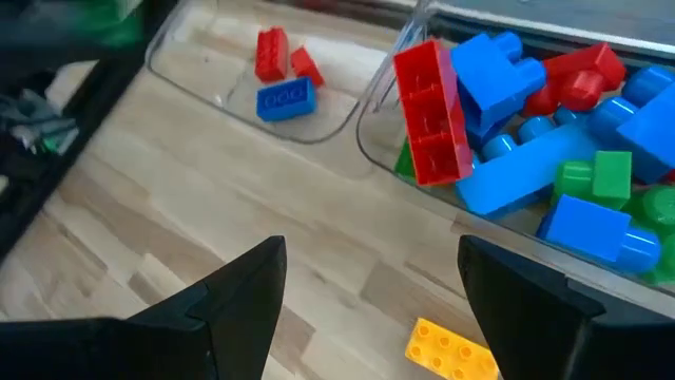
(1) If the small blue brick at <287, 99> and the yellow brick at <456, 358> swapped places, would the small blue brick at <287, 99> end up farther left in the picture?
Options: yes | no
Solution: no
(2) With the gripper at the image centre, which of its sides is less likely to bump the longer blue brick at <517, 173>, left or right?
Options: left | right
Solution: left
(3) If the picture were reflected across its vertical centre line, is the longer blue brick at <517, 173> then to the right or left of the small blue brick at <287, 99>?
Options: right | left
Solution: left
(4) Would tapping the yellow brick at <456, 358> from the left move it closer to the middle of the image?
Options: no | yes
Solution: no
